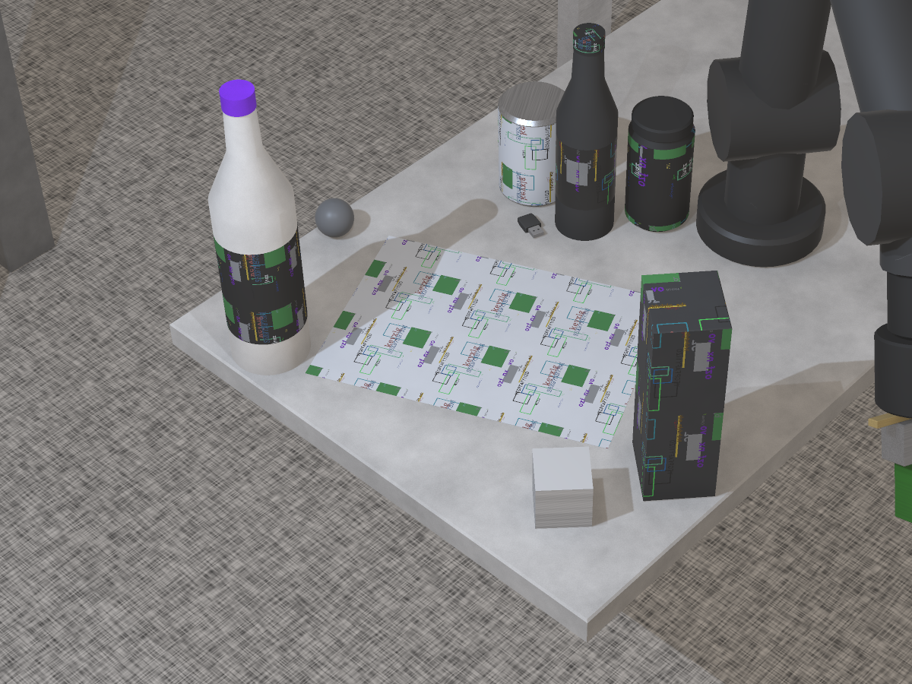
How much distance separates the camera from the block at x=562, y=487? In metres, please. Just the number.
1.58
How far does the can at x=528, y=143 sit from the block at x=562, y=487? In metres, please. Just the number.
0.43
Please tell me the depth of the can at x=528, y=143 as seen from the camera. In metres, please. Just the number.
1.86
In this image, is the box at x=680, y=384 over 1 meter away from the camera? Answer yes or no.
yes
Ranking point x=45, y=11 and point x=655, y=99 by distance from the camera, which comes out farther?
point x=45, y=11
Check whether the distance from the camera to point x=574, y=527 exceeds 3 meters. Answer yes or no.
no
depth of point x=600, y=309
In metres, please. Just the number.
1.81
